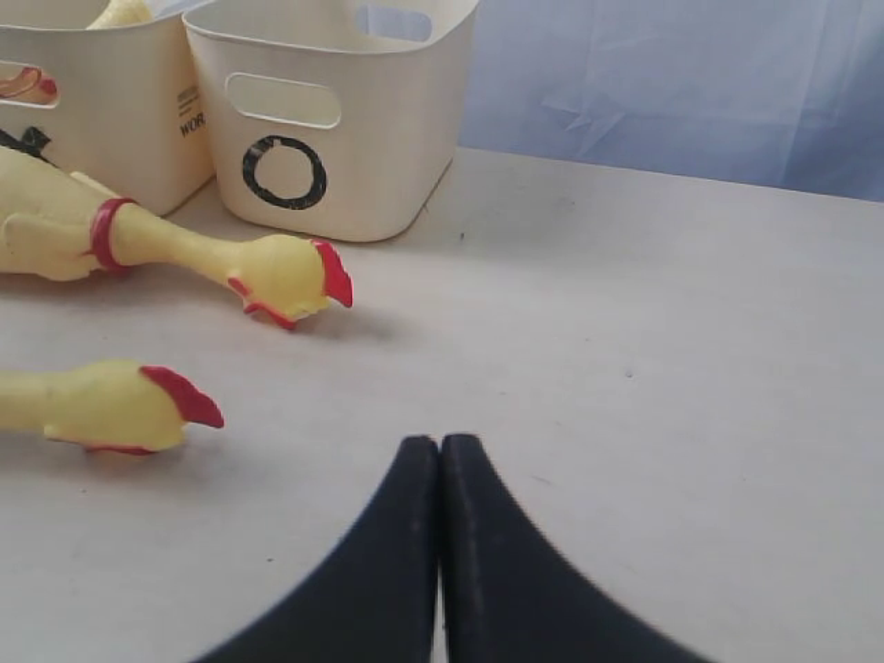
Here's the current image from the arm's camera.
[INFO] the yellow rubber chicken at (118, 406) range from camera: 29.9 cm
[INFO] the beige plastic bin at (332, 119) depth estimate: 46.1 cm
